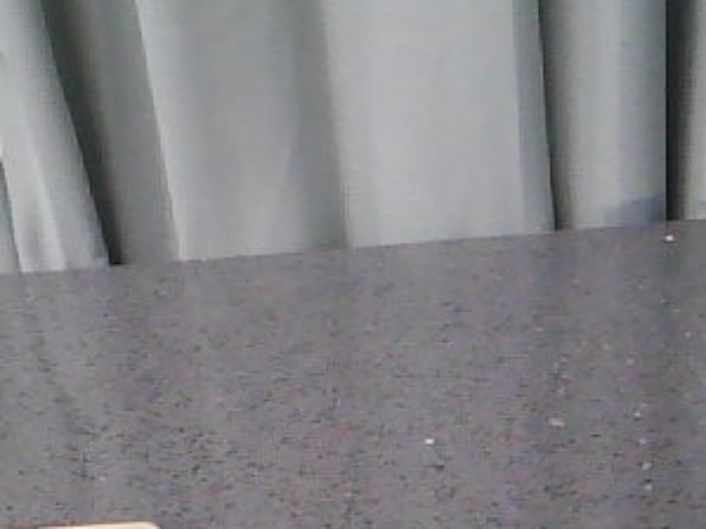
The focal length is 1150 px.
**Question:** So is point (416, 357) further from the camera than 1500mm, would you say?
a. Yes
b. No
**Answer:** b

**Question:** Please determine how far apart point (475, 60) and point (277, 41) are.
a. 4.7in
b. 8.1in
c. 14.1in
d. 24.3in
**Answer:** a

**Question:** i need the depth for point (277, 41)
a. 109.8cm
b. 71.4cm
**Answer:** b

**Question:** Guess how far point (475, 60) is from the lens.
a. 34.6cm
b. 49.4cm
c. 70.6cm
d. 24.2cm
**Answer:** c

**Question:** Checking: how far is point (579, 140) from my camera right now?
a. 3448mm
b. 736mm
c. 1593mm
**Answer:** b

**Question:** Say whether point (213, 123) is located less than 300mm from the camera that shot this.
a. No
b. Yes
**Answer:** a

